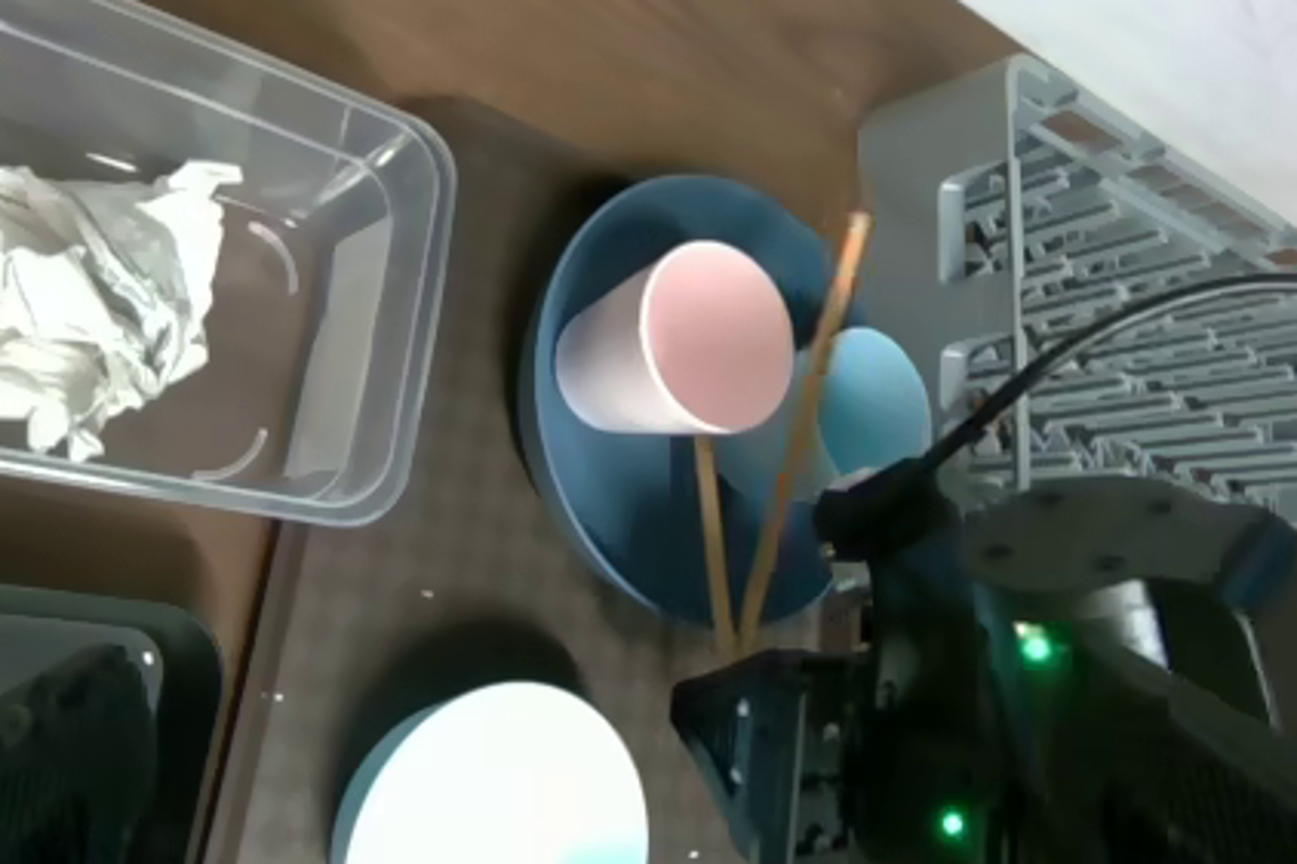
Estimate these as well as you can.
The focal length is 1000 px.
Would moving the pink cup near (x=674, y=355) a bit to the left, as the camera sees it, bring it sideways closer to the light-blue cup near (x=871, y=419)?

no

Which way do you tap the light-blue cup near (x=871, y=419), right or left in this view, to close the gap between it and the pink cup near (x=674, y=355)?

left

